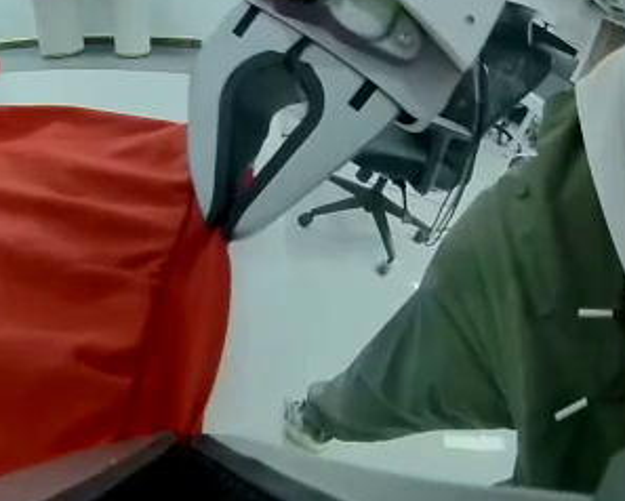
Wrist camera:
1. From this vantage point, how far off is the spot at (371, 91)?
I'd say 146mm.
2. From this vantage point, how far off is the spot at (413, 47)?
I'd say 130mm.
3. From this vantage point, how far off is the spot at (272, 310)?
I'd say 174mm.
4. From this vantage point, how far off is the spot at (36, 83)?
I'd say 314mm.
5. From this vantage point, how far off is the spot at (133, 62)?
I'd say 2005mm.
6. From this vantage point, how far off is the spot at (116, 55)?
I'd say 2040mm.
